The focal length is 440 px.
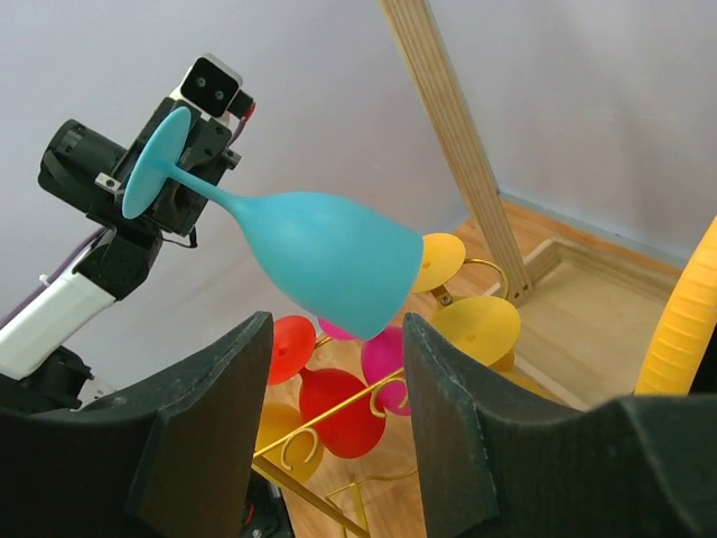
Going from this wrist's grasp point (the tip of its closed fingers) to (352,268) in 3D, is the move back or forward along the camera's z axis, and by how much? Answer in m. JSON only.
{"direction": "forward", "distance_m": 0.110}

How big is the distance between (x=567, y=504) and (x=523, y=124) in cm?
87.9

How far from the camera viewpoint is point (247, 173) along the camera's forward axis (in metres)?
0.84

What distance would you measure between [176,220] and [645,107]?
603 mm

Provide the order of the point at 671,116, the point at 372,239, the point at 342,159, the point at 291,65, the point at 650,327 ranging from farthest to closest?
the point at 342,159 > the point at 291,65 > the point at 650,327 > the point at 671,116 > the point at 372,239

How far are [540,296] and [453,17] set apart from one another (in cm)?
52.8

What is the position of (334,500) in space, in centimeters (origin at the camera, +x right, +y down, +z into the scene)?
(-3.2, 35.6, 65.8)

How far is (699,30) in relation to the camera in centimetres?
46.8

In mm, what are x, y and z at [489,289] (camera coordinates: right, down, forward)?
(230, 41, 750)

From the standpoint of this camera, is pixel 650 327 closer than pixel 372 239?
No

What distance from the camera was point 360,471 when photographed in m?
0.67

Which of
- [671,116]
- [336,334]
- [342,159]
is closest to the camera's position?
[336,334]

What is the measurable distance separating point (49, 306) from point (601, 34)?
74.3cm

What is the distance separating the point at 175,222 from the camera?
1.142 ft

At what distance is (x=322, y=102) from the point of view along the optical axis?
0.84 m

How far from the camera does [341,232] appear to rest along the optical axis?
262 mm

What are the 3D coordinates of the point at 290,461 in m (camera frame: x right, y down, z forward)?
(-0.068, 0.206, 0.458)

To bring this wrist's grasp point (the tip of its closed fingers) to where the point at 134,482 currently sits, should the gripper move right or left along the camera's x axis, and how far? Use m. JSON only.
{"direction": "left", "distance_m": 0.023}

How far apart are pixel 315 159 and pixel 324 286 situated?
0.66m

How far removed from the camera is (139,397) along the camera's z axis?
77 mm

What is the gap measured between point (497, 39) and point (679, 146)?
0.33m

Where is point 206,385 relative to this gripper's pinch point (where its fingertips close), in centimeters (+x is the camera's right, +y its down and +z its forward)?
(-2.3, 0.4, -6.4)

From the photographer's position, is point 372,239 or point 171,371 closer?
point 171,371

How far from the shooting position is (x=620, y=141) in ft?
2.12

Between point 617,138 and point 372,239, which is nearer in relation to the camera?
point 372,239

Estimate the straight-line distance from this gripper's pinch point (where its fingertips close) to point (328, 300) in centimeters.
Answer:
11.8

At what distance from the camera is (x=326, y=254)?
0.26m
